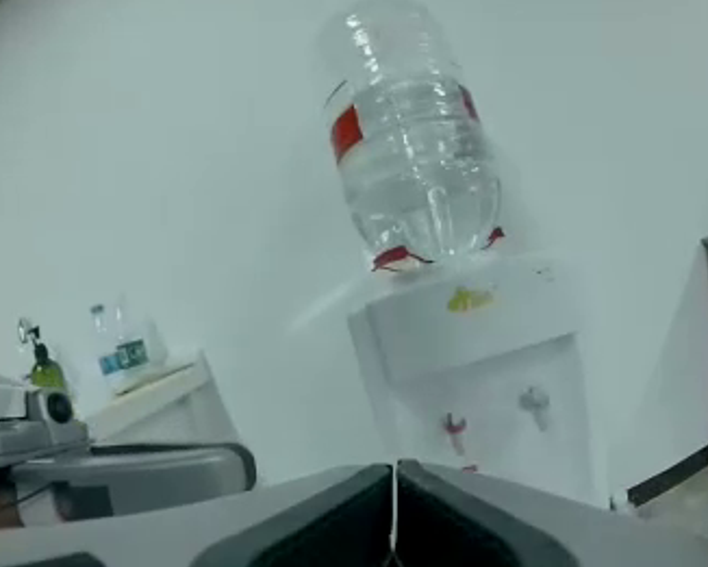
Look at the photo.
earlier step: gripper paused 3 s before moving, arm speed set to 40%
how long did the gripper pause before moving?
3 s
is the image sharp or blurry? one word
Blurry
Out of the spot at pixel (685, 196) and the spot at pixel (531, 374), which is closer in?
The spot at pixel (531, 374)
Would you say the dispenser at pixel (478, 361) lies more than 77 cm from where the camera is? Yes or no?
No
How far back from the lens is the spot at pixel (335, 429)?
Around 74.1 cm
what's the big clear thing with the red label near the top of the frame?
It's a large water jug.
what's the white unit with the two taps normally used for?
dispensing drinking water
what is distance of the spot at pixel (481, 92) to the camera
Around 70.0 cm
